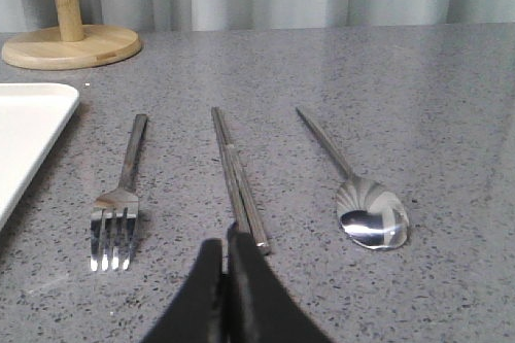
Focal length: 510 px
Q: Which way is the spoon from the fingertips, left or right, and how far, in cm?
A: 7.6 centimetres to the right
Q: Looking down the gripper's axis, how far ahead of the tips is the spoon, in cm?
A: about 13.7 centimetres
